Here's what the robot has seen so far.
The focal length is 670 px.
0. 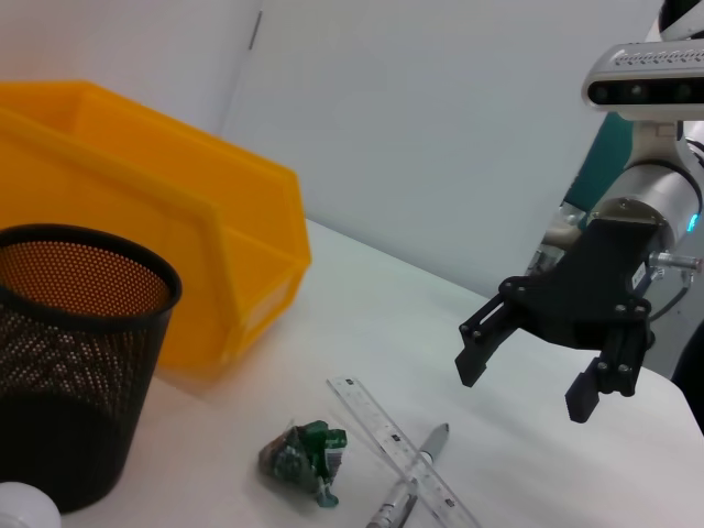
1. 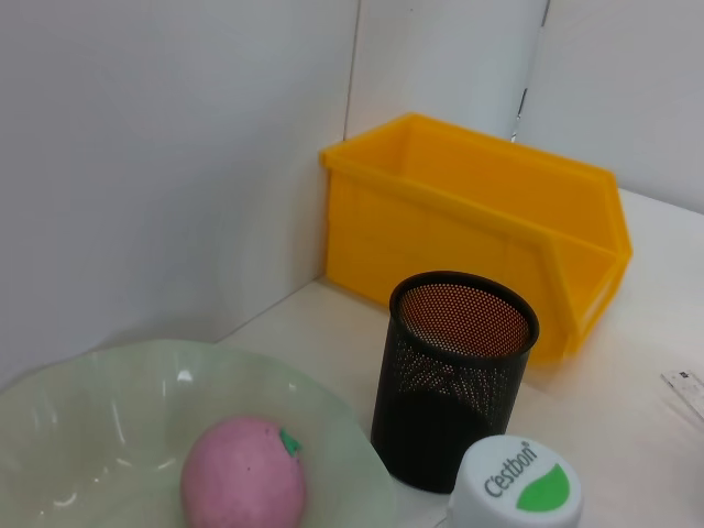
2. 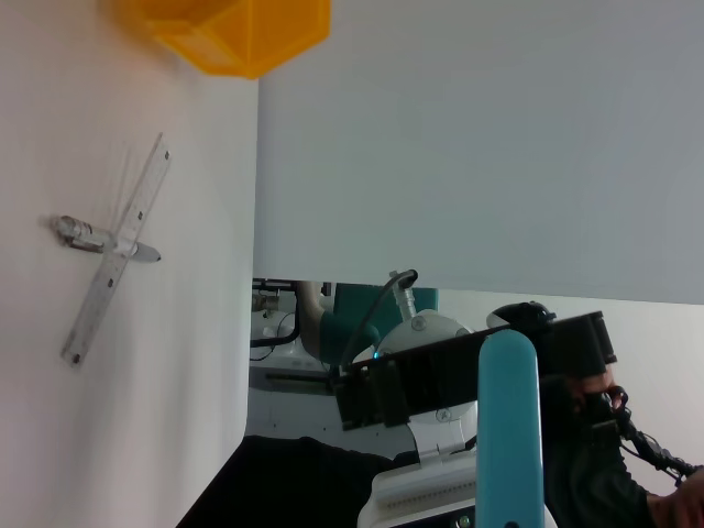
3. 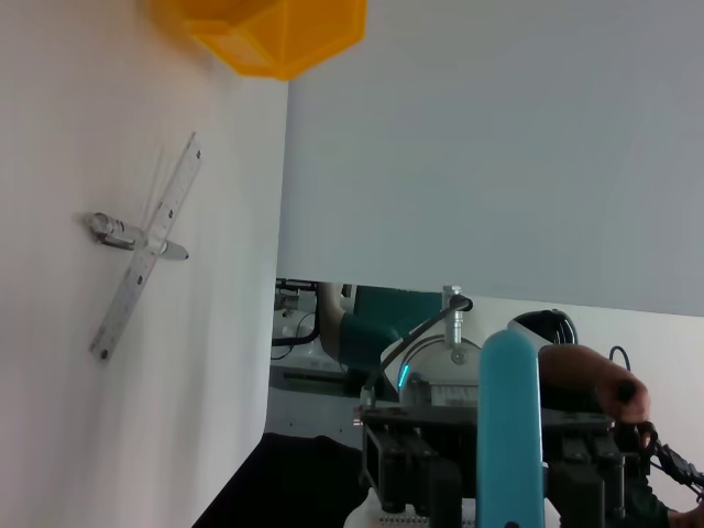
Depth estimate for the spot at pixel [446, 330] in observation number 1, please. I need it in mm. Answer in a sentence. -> The scene depth at the spot at pixel [446, 330] in observation number 1 is 426 mm.
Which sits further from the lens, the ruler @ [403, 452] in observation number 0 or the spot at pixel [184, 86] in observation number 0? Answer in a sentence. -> Comparing how far the spot at pixel [184, 86] in observation number 0 and the ruler @ [403, 452] in observation number 0 are from the camera, the farther is the spot at pixel [184, 86] in observation number 0.
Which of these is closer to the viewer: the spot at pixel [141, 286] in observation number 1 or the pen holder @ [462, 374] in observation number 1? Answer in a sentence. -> In the comparison between the spot at pixel [141, 286] in observation number 1 and the pen holder @ [462, 374] in observation number 1, the closer to the camera is the pen holder @ [462, 374] in observation number 1.
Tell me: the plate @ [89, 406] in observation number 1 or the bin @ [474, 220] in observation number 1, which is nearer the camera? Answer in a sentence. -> Comparing the plate @ [89, 406] in observation number 1 and the bin @ [474, 220] in observation number 1, the smaller distance from the camera belongs to the plate.
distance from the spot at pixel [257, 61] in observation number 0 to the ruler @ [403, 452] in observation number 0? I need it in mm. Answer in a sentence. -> The distance of the spot at pixel [257, 61] in observation number 0 from the ruler @ [403, 452] in observation number 0 is about 532 mm.
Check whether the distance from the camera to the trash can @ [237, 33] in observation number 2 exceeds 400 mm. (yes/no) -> yes
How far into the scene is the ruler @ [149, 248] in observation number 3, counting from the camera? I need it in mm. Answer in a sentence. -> The estimated depth of the ruler @ [149, 248] in observation number 3 from the camera is 425 mm.
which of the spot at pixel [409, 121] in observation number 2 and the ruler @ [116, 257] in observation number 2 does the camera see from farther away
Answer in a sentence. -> Comparing the spot at pixel [409, 121] in observation number 2 with the ruler @ [116, 257] in observation number 2, the object at greater depth is the spot at pixel [409, 121] in observation number 2.
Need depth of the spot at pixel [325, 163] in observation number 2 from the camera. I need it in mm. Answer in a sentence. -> The picture puts the spot at pixel [325, 163] in observation number 2 at a depth of 835 mm.
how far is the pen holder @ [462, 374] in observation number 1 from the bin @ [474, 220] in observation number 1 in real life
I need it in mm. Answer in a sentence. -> A string stretched from the bin @ [474, 220] in observation number 1 to the pen holder @ [462, 374] in observation number 1 would measure 144 mm.
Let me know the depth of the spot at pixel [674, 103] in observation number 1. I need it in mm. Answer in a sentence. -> The camera is separated from the spot at pixel [674, 103] in observation number 1 by 764 mm.
